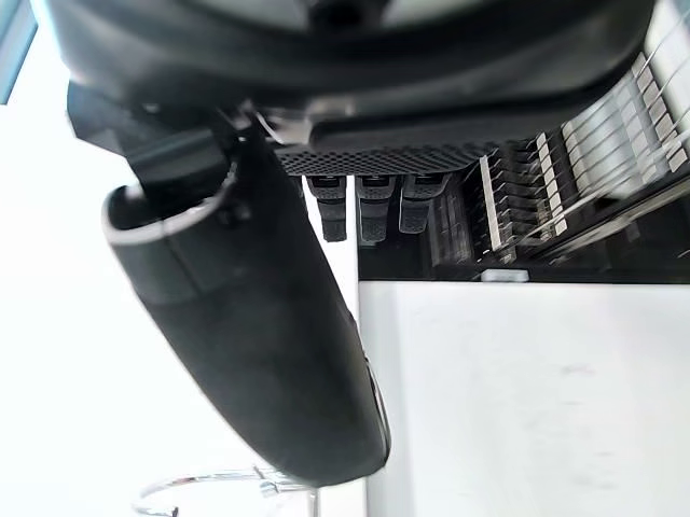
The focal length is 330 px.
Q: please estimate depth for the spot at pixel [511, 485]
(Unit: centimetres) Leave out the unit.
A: 36.8
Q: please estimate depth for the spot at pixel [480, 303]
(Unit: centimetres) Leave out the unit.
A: 43.4
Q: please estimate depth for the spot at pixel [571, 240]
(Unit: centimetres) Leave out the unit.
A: 46.8
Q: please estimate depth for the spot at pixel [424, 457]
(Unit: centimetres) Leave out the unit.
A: 36.7
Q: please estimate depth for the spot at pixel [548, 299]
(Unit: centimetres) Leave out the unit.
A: 44.7
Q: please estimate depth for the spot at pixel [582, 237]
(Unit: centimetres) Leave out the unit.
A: 45.5
